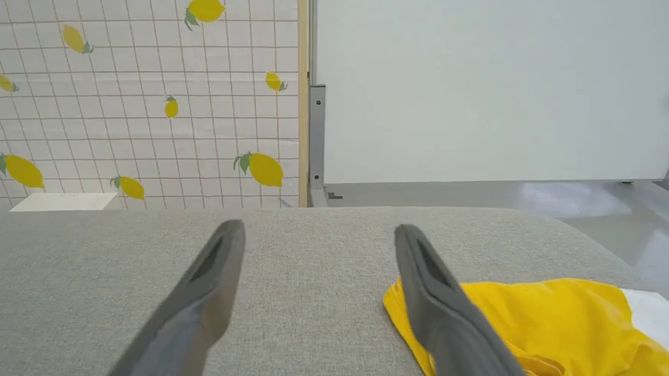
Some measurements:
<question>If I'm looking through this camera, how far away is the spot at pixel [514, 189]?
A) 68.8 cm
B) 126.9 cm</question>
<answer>B</answer>
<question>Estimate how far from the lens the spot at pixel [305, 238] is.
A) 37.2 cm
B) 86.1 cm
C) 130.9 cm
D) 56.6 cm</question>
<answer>A</answer>
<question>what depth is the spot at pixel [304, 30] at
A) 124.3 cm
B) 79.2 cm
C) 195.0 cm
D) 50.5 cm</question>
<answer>B</answer>
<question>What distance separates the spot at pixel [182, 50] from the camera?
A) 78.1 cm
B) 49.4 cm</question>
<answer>A</answer>
